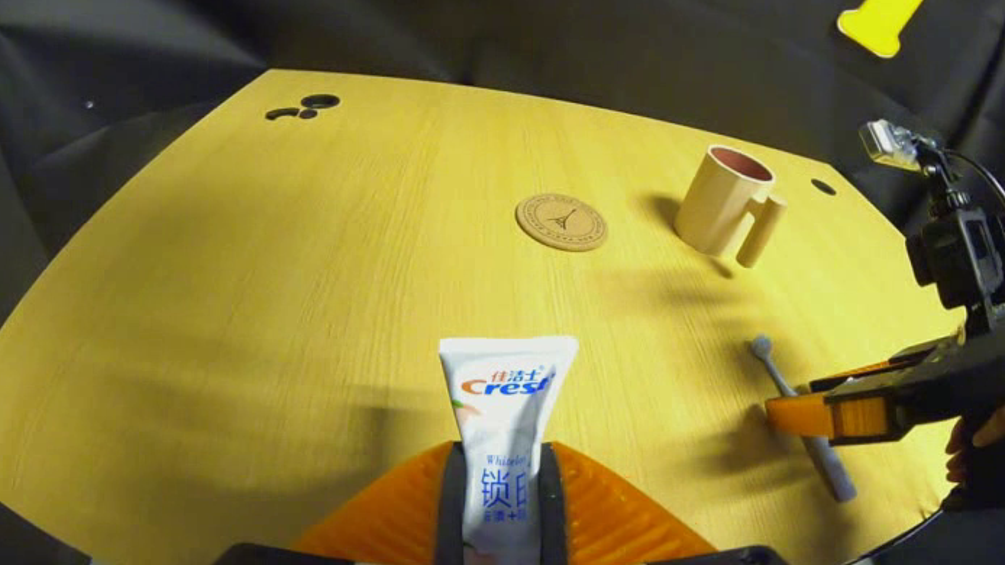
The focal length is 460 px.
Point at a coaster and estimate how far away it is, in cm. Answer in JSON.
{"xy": [558, 218], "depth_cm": 44.6}
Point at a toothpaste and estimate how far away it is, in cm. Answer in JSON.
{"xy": [506, 374], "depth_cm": 13.2}
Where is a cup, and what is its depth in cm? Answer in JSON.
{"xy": [732, 196], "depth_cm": 40.6}
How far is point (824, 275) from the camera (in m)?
0.475
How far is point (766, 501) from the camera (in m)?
0.231
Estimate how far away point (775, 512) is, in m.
0.224
